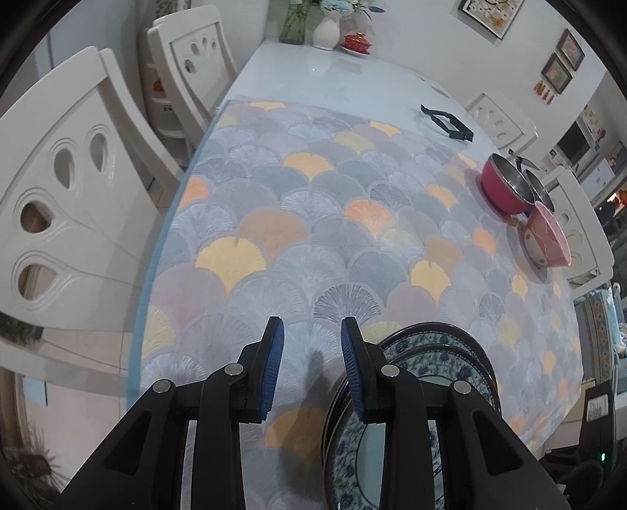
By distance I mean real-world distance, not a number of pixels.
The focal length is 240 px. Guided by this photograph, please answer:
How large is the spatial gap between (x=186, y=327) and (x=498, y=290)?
345 mm

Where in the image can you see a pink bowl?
(547,237)

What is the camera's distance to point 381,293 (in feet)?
0.666

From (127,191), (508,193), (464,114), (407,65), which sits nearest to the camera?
(127,191)

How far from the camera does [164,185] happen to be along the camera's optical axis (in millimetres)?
349

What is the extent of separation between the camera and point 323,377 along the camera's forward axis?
16.1 centimetres

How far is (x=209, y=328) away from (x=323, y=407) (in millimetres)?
100

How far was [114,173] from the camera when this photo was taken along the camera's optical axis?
0.730 feet

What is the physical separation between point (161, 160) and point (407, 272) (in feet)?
1.242

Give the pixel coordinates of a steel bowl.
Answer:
[540, 188]

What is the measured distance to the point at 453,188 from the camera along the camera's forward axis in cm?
31.8

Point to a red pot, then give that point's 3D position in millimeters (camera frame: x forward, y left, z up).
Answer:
(504, 188), at (290, -308, 110)

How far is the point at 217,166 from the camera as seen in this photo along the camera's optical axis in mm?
228

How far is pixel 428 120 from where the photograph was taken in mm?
466

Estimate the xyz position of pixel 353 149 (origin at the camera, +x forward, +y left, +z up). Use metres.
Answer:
(0.296, -0.052, 0.140)

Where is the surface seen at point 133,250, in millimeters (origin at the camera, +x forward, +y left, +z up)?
(264, 246, 9)

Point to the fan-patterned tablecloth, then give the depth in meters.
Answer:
[313,219], 0.224 meters

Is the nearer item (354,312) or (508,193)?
(354,312)

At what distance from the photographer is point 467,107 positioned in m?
0.739

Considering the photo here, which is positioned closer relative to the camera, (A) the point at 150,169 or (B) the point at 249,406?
(B) the point at 249,406

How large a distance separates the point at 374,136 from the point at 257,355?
344 mm
